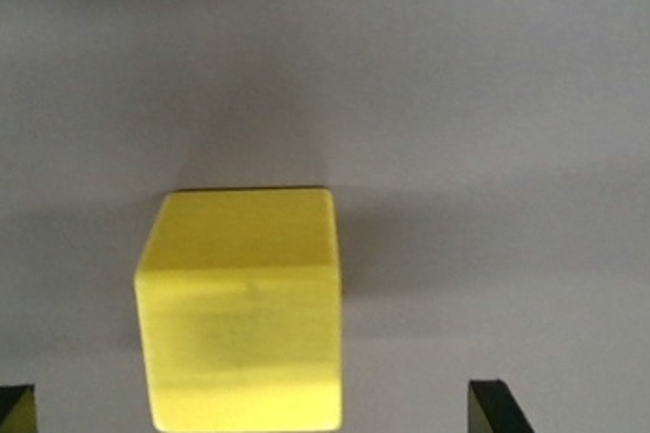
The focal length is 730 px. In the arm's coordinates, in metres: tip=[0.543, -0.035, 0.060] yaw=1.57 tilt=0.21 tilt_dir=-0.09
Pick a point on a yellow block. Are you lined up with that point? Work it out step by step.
Yellow block: pixel (240, 292)
Going straight down, the gripper lands at: (257, 353)
Gap right in the image ≈ -0.003 m
Gap up in the image ≈ 0.017 m
Image right, in the arm's axes = (cos(yaw), sin(yaw)) = (cos(1.57), sin(1.57)) = (0.001, 1.000)
Image up, in the arm's axes = (-sin(yaw), cos(yaw)) = (-1.000, 0.001)
Move = gap right · image right + gap up · image up = -0.003 · (0.001, 1.000) + 0.017 · (-1.000, 0.001) = (-0.017, -0.003) m
Goal = tip + move = (0.543, -0.035) + (-0.017, -0.003) = (0.526, -0.038) m
Distance to move = √((-0.017)² + (-0.003)²) = 0.017 m
Lined up (within 0.02 m)? 0.017 < 0.02, so yes
